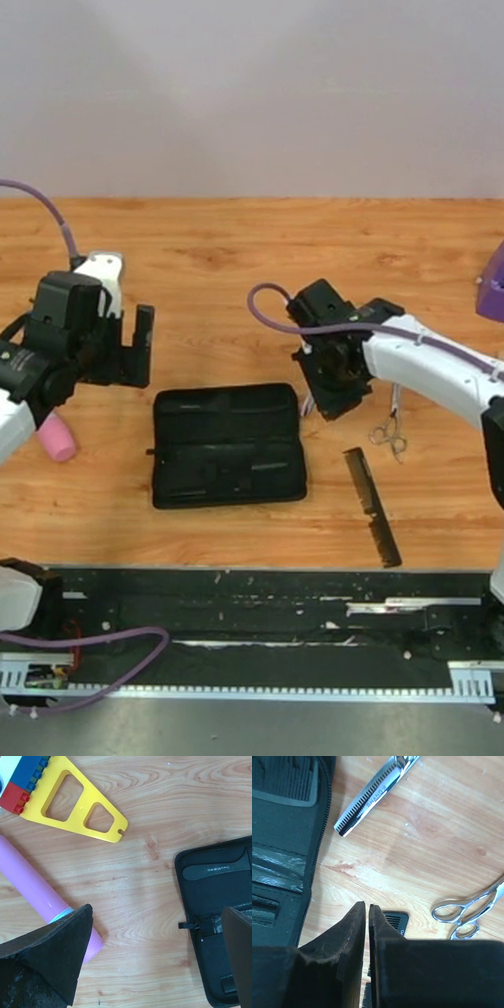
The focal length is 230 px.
Input: left or right to line up w/ the handled comb located at (226, 866)?
Output: Right.
Input: Along the gripper's pointing direction, how far is the fingertip plane from the handled comb located at (226, 866)?
Output: About 13.2 cm.
